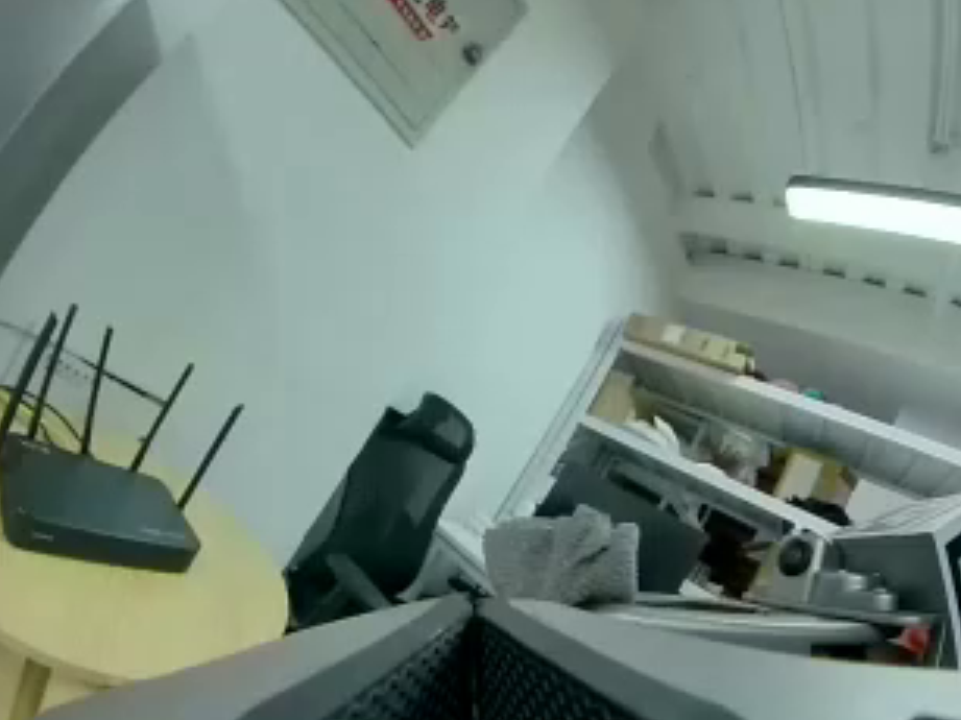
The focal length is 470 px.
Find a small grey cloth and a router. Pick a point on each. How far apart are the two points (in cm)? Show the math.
Small grey cloth: at (580, 558), depth ~ 15.2 cm
Router: at (64, 502), depth ~ 42.3 cm
Offset in the image plane ~ 52.1 cm
Depth offset = 42.3 - 15.2 = 27.1 cm
Straight-line distance = sqrt(offset in the image plane**2 + depth offset**2) = sqrt(52.1**2 + 27.1**2) = 58.7 cm
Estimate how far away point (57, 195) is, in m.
0.632
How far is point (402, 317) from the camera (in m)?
1.244
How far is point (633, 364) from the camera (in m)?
2.459
